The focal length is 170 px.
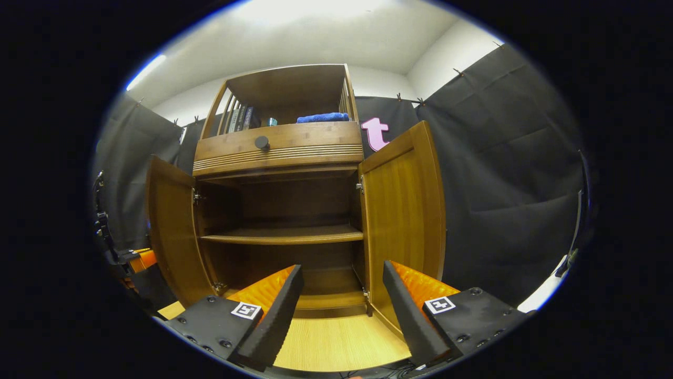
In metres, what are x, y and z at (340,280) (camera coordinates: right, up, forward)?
(0.013, -0.461, 0.693)

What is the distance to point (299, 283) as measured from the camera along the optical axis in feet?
0.42

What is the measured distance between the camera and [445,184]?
88.9 centimetres

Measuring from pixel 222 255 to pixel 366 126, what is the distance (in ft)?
3.77

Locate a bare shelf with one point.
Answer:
(284,236)

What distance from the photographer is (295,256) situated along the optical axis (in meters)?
0.81

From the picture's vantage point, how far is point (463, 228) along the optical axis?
0.74m

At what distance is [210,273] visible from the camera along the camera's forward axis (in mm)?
404

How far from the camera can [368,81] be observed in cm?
152.7

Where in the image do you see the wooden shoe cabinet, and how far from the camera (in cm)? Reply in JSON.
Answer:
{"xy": [278, 142], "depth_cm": 44.7}

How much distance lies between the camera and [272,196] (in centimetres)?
81.8

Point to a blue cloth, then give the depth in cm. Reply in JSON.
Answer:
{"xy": [323, 118], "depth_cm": 48.7}

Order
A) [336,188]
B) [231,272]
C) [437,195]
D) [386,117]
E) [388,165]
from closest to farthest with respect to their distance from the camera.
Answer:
[437,195]
[388,165]
[231,272]
[336,188]
[386,117]

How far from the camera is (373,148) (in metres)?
1.03

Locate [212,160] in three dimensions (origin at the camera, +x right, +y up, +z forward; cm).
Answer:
(-40.8, 12.1, 42.9)

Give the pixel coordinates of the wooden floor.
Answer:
(336, 342)

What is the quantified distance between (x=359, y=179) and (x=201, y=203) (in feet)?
1.81

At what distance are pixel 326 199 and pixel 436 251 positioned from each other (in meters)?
0.70

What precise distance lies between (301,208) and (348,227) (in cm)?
29.6

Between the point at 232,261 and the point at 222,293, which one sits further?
the point at 232,261

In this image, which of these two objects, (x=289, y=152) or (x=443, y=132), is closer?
(x=289, y=152)
